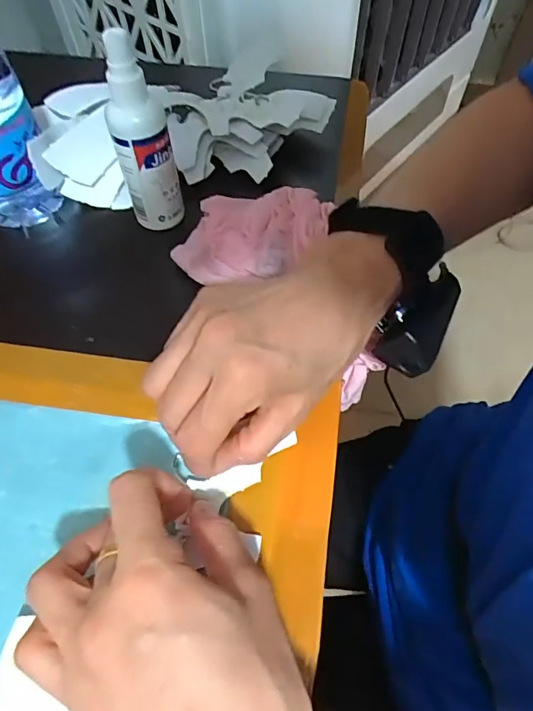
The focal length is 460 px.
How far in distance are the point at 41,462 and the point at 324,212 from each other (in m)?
0.27

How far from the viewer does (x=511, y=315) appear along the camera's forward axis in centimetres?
124.7

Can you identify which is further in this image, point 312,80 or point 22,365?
point 312,80

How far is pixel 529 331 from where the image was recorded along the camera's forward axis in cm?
126.0

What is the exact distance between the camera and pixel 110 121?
0.29m

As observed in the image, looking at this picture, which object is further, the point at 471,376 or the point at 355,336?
the point at 471,376

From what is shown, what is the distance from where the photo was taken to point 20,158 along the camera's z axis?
1.055 feet

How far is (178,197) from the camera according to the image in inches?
13.88

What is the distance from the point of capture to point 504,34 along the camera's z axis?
1290 mm

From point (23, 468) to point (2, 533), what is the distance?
0.04 meters

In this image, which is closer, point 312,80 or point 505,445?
point 505,445

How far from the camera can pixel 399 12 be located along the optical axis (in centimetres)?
78.2

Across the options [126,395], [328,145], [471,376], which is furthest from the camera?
[471,376]

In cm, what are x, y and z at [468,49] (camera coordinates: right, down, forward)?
(38.0, -57.4, 85.8)

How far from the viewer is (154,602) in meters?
0.16

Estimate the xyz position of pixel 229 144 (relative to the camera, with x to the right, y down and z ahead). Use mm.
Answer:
(-32, -180, 390)

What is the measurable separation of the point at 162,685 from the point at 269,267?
0.25 metres

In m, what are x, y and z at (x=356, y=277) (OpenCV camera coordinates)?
(0.047, -0.041, 0.238)

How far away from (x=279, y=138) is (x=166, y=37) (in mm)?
386

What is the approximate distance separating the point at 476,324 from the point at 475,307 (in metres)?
0.05

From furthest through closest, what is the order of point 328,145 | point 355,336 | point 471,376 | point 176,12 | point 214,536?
1. point 471,376
2. point 176,12
3. point 328,145
4. point 355,336
5. point 214,536

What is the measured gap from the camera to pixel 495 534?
0.25 m

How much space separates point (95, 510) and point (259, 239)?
8.38 inches
